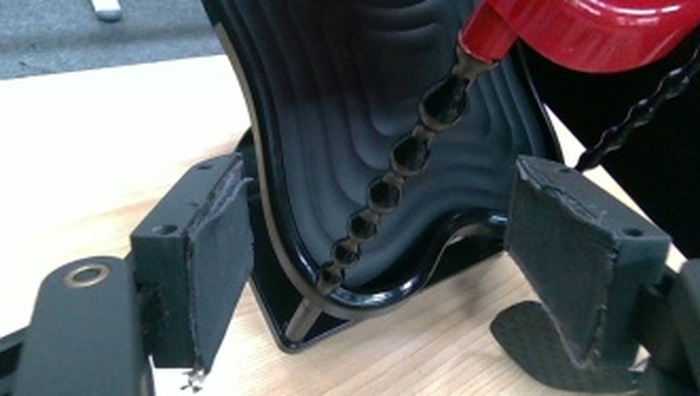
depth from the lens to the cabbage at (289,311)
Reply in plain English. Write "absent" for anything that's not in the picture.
absent

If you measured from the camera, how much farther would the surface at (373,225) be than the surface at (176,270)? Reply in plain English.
Close to 5.7 inches.

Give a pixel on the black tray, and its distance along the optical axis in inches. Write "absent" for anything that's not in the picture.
(358,77), 12.9 inches

